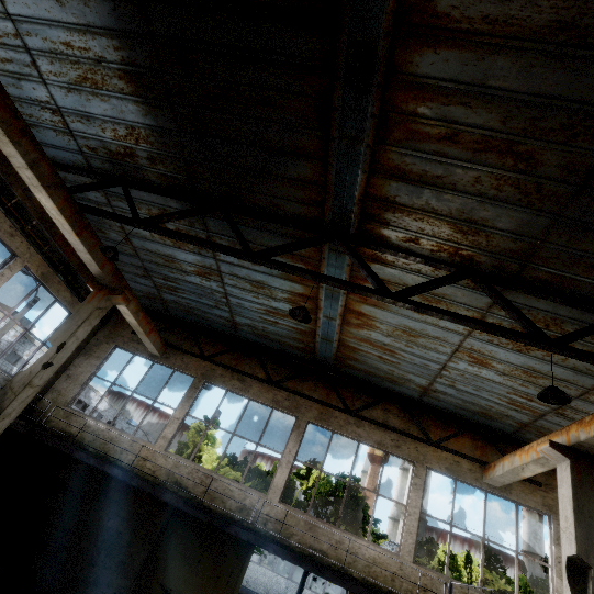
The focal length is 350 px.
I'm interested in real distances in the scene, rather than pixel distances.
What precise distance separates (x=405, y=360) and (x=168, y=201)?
27.1ft

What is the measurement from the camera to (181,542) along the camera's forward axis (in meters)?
10.7

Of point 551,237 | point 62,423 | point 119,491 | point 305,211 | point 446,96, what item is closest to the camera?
point 446,96

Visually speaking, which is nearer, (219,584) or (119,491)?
(219,584)

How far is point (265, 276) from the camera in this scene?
1022cm

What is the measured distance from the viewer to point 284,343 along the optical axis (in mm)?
13194

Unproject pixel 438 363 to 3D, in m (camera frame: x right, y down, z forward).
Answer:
(4.18, 1.95, 10.35)

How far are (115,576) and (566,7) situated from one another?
48.9 ft

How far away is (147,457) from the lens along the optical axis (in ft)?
38.6

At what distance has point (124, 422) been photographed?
192 ft

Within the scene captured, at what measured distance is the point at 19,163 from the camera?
6964 mm

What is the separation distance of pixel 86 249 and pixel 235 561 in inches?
378

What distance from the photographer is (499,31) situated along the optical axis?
4.17 metres

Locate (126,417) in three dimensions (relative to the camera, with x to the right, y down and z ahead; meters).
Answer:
(-27.58, 19.45, 58.36)

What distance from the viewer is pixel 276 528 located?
10.6 meters

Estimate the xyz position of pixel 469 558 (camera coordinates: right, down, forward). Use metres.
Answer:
(8.93, 13.45, 18.53)

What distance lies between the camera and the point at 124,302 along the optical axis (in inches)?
406

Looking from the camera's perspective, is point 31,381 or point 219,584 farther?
point 219,584

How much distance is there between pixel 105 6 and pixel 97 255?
5.55 metres

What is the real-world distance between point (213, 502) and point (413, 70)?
39.5 feet

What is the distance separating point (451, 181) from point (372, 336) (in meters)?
5.69

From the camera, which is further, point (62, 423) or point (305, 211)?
point (62, 423)

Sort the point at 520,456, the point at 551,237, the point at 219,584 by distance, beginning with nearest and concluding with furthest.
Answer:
the point at 551,237
the point at 520,456
the point at 219,584
